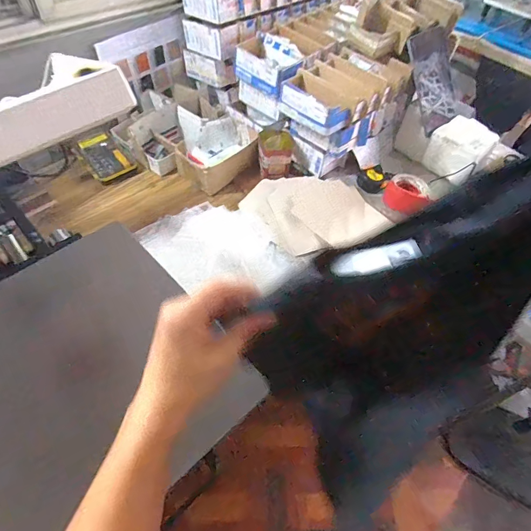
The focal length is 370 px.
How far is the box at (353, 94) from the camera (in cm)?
94.6
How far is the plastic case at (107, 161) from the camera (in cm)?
102.9
